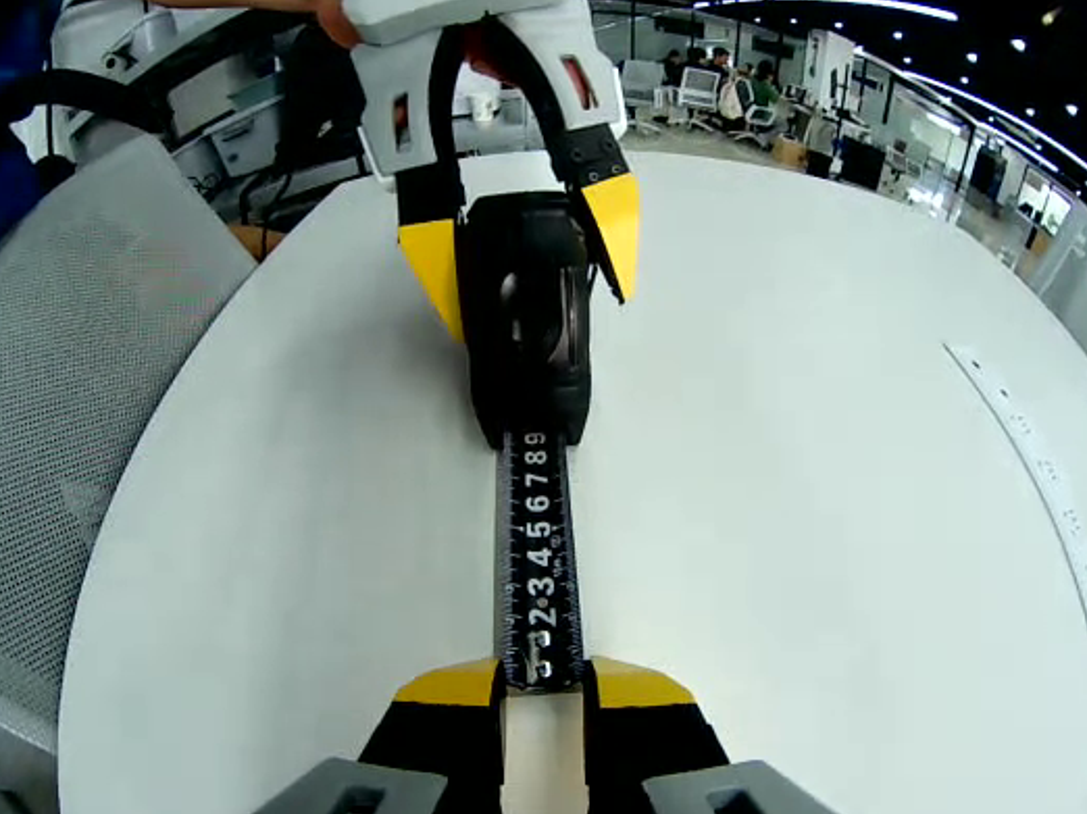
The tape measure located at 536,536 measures 24 mm across.
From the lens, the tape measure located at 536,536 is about 138 mm away.
